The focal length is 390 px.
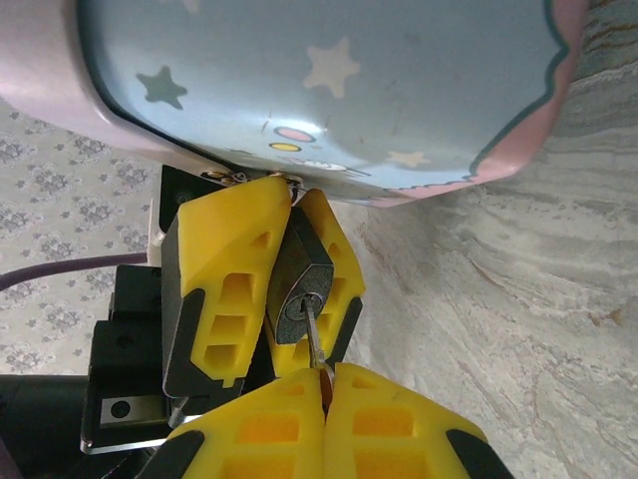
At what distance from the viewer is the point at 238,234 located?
105 millimetres

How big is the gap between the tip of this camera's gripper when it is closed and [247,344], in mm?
37

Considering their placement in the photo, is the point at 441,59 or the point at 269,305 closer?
the point at 441,59

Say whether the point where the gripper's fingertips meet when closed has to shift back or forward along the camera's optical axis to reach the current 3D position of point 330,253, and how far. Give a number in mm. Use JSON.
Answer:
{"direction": "forward", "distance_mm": 28}

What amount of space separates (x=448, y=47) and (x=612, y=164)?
0.077 m

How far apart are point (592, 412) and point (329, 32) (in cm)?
13.9

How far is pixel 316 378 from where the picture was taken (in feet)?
0.272

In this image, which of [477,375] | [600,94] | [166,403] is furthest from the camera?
[477,375]

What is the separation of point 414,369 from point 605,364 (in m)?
0.160

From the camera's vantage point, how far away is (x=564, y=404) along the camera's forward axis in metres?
0.136

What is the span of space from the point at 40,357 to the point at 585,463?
0.749 m

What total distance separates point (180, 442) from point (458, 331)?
0.172m

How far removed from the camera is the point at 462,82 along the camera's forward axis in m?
0.066

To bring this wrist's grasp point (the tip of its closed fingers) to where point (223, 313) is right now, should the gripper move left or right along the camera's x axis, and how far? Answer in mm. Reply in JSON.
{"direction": "left", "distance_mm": 29}

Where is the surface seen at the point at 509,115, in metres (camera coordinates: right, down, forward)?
(0.034, -0.022, 0.069)

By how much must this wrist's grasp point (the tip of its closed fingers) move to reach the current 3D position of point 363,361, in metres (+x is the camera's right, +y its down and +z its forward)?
(0.043, 0.089, 0.303)

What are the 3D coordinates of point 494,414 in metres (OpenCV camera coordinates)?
(0.080, 0.080, 0.178)

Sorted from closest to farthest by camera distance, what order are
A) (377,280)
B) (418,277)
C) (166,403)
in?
(166,403) < (418,277) < (377,280)

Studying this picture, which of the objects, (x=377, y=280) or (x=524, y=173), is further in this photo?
(x=377, y=280)

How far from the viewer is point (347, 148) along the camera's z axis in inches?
3.02

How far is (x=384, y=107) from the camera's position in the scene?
0.068 meters

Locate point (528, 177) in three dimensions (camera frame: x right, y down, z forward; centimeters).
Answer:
(7.6, -2.3, 14.1)

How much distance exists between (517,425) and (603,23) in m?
0.149

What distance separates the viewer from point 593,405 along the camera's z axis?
0.123m

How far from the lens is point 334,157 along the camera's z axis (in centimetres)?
8.4

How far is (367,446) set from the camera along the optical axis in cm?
5.9

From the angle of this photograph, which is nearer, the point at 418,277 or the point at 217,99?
the point at 217,99
